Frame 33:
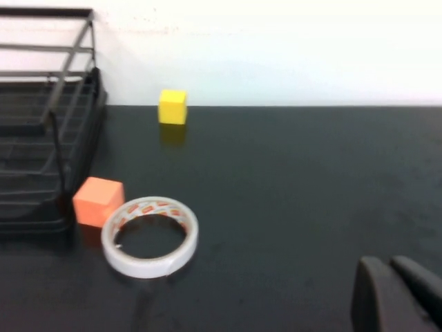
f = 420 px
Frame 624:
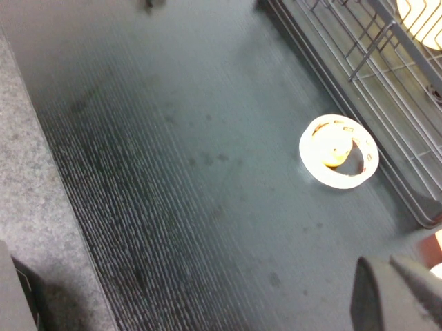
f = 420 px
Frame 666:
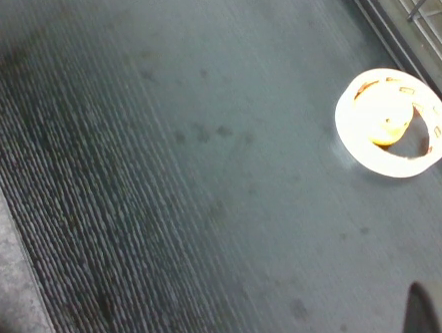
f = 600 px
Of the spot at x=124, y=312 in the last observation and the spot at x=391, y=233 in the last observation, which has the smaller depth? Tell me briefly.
Going with the spot at x=124, y=312 in the last observation.
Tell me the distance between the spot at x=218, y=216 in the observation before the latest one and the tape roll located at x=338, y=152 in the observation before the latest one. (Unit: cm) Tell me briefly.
Around 15.6cm.
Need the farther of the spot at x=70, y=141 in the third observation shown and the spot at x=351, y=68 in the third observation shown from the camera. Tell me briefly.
The spot at x=351, y=68 in the third observation shown is the farther one.
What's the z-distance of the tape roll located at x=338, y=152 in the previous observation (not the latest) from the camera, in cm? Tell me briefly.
47.4cm from the camera.
